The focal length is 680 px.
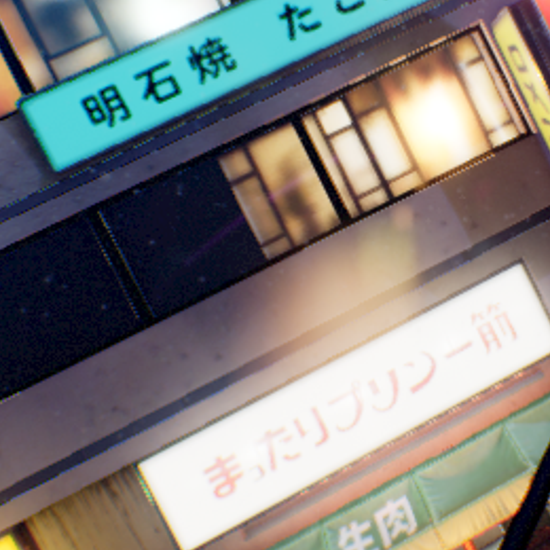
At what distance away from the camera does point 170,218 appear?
938cm

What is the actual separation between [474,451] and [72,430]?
16.2 feet

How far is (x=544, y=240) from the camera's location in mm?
8366

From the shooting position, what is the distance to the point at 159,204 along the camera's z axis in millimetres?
9372

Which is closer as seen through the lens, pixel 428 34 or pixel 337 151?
pixel 428 34

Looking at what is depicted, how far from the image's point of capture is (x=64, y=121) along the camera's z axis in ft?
28.3

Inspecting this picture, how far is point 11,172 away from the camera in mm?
8805

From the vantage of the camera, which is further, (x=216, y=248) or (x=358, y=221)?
(x=216, y=248)

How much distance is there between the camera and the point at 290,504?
375 inches

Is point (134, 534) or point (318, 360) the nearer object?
point (318, 360)

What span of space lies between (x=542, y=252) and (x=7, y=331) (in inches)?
275

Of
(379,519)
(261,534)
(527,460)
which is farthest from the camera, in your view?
(261,534)

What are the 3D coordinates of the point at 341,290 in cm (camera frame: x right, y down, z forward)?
(89, 17, 864)

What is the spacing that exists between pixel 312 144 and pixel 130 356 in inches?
134

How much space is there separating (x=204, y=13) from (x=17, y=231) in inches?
140

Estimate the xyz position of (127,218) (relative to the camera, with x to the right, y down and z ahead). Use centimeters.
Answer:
(-183, -79, 942)

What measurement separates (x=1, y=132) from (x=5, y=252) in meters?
1.45

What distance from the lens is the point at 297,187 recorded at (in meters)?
9.16

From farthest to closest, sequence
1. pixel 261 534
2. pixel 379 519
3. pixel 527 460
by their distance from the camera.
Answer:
1. pixel 261 534
2. pixel 379 519
3. pixel 527 460

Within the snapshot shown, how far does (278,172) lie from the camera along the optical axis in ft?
30.1

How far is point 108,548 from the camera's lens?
947 cm

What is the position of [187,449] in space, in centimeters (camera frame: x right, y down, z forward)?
(-98, 210, 910)

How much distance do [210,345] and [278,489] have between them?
2027 mm
